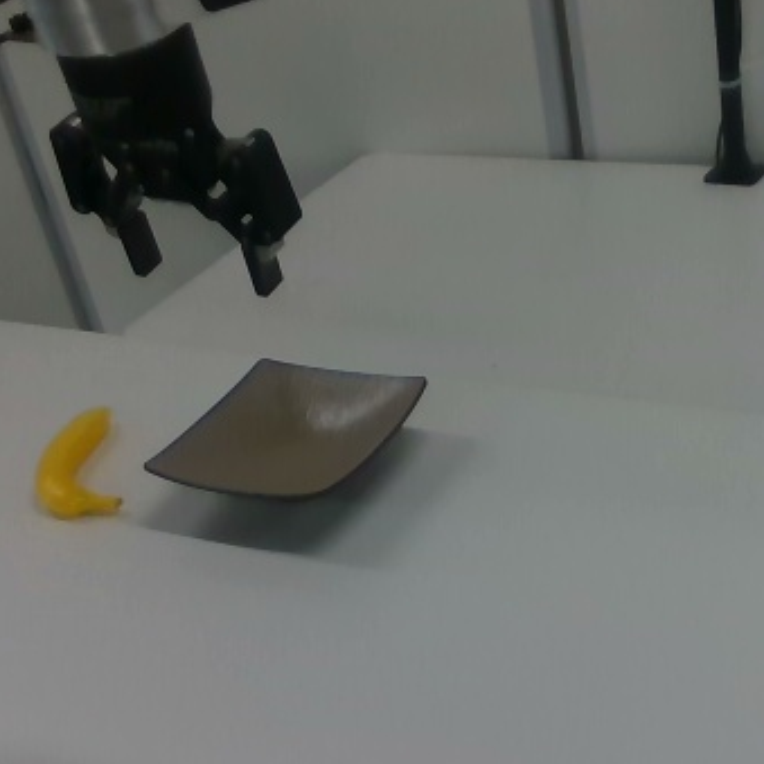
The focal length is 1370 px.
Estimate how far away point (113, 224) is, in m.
0.846
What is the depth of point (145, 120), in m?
0.752
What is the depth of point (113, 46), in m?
0.717
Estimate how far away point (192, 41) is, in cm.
75.9
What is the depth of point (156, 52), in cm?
74.3
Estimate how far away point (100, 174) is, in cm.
85.1
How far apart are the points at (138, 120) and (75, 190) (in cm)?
11.2
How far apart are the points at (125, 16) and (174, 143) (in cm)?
8.7
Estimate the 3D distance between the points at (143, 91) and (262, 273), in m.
0.133
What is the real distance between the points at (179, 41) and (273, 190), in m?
0.095
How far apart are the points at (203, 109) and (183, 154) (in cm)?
2.9
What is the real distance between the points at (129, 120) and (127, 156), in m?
0.056
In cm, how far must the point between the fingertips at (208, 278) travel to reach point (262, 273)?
5.2
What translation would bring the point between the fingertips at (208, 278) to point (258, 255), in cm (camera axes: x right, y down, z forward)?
4.0, -0.8, -4.1
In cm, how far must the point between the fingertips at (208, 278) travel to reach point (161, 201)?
6.2
